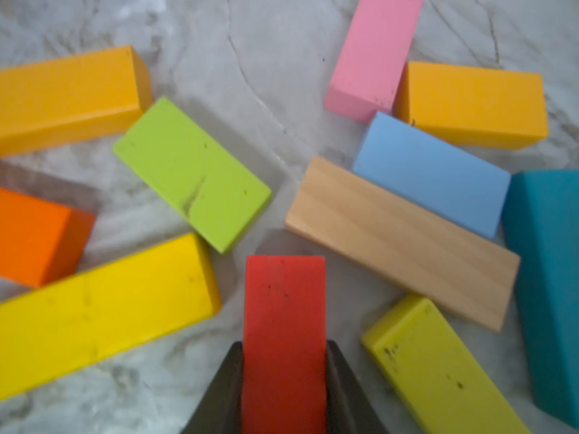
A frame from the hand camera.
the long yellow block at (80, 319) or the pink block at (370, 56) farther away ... The pink block
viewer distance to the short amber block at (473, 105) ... 0.106 metres
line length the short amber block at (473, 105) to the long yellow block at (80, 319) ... 0.172 metres
